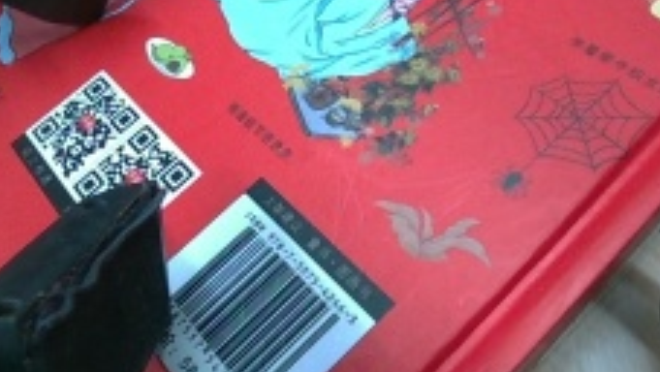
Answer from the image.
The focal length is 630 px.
(1) Tell me if the surface at (109,318) is farther away than the surface at (620,53).
A: Yes
B: No
Solution: B
(2) Which is further into the scene, the surface at (385,42) or the barcode at (263,309)?
A: the surface at (385,42)
B: the barcode at (263,309)
Solution: A
(3) So how far is the surface at (385,42) from the barcode at (263,309)?
A: 2 in
B: 1 in
Solution: A
(4) How far does the camera sit from the surface at (423,167)?
A: 4 in
B: 6 in
Solution: A
(5) Q: distance between the surface at (109,318) and the surface at (629,13)?
A: 10 in
B: 5 in
C: 7 in
D: 4 in
Solution: D
(6) Please estimate how far the surface at (620,53) lies from the surface at (141,111).
A: 3 in
B: 7 in
Solution: A
(7) Tell me whether the surface at (141,111) is closer to the camera than the surface at (312,164).
A: Yes
B: No
Solution: B
(8) I'm checking: the surface at (629,13) further than 5 in from the camera?
A: Yes
B: No
Solution: B
